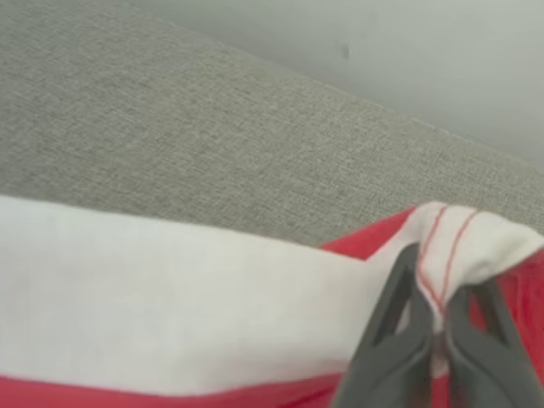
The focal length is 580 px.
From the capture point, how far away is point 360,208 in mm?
211

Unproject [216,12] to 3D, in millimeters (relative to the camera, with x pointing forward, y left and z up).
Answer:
(437, 34, 131)

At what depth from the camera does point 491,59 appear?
0.336 metres

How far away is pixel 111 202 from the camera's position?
0.214m

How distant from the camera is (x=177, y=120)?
24.3cm

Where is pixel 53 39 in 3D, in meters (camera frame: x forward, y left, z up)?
(0.276, 0.084, 0.066)

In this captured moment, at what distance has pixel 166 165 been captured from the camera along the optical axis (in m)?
0.226

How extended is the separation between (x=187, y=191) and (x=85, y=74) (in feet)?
0.248

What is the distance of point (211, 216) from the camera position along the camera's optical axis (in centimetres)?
20.8

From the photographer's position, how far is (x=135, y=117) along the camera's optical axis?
24.4 cm

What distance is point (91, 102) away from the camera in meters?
0.249

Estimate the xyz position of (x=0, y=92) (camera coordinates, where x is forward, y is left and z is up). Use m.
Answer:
(0.252, 0.095, 0.040)

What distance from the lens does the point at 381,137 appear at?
23.9cm

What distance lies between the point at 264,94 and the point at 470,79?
0.161m

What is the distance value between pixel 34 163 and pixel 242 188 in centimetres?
6.7
